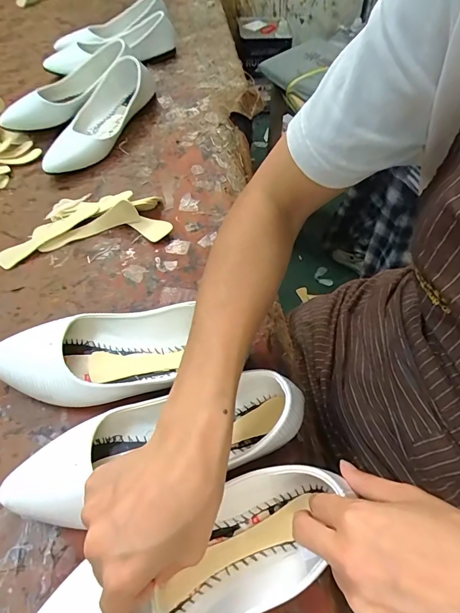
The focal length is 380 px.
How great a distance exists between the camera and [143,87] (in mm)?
629

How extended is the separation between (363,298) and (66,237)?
0.392 meters

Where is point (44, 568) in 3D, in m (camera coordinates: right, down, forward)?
(-0.145, 0.205, 0.298)

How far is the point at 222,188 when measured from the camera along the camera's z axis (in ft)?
1.798

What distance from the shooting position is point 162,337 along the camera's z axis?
397mm

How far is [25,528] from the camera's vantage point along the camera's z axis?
1.031 ft

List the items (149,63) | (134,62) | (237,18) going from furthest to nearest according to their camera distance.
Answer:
(237,18) → (149,63) → (134,62)

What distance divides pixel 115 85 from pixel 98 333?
47.5 cm

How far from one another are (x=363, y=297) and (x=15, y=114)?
24.63 inches

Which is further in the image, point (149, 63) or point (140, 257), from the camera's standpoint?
point (149, 63)

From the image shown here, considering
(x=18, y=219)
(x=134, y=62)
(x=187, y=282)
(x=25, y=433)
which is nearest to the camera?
(x=25, y=433)

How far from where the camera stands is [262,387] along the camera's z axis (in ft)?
1.183

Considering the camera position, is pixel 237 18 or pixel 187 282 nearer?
pixel 187 282

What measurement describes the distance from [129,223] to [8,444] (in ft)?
0.968

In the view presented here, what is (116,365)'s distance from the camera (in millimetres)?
387

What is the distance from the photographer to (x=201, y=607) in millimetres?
276

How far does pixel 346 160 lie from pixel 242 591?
31.9cm

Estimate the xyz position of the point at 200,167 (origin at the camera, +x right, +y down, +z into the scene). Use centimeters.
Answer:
(-4.5, -21.3, 58.3)

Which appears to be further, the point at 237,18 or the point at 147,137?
the point at 237,18

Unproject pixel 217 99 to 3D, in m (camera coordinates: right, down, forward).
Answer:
(-0.023, -0.369, 0.676)

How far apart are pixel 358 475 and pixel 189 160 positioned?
1.623 feet

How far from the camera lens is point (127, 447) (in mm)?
344

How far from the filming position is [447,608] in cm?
19.2
